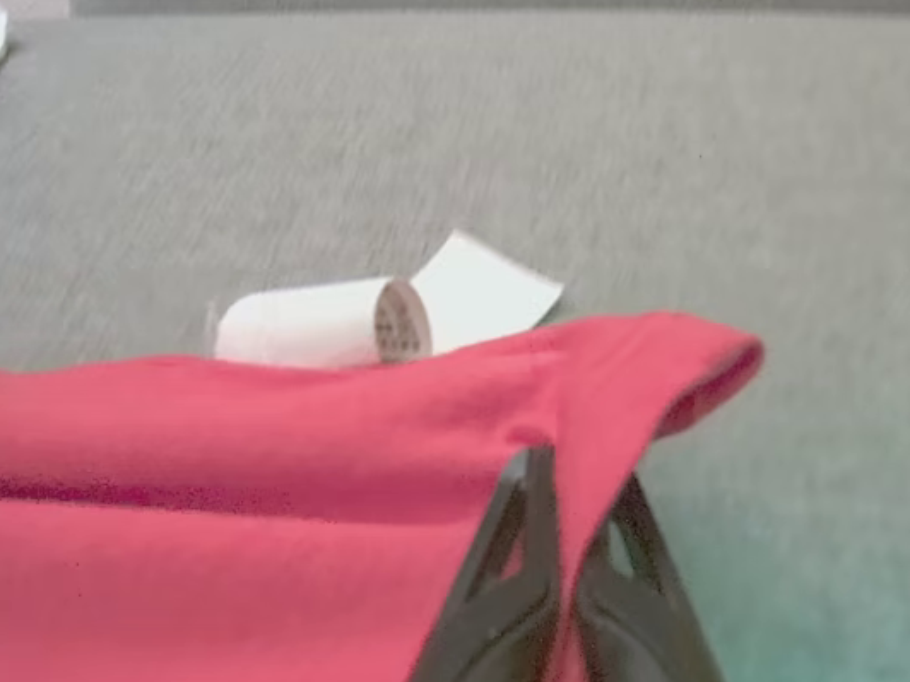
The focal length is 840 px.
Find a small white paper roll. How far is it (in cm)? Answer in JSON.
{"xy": [354, 322], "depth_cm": 11.8}
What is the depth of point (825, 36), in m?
0.22
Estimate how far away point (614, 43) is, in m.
0.22
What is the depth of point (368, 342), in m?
0.12
